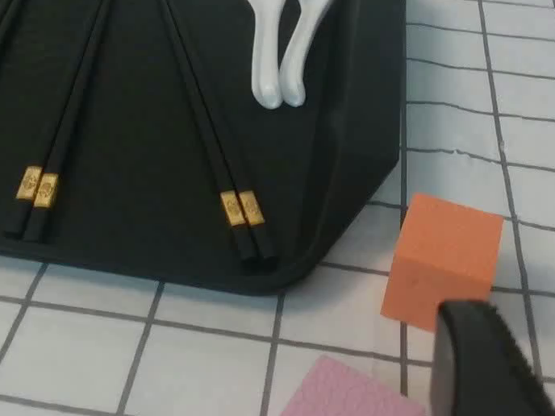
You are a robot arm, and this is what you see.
How distant is the orange cube at pixel (439, 260) from the pink cube at pixel (342, 411), in mm? No need to be exact. Spell it out. -> sixty-six millimetres
Determine the physical width of the orange cube at pixel (439, 260). I need it in mm. No need to be exact. Spell it out. -> thirty-five millimetres
Give an estimate of the overall length of the orange cube at pixel (439, 260). I need it in mm. No need to be exact. Spell it out. -> forty-nine millimetres
Let me know the depth of the orange cube at pixel (439, 260). I need it in mm. No need to be exact. Spell it out. -> two hundred sixty-three millimetres
what depth is the pink cube at pixel (342, 411) at
I need it in mm. No need to be exact. Spell it out. -> two hundred thirty-five millimetres
